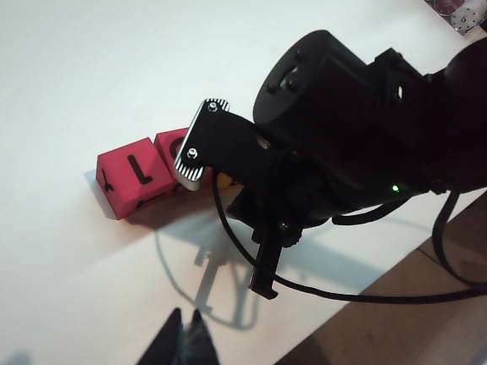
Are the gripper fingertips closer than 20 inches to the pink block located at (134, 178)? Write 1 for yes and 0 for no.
1
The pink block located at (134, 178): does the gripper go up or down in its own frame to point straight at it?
down
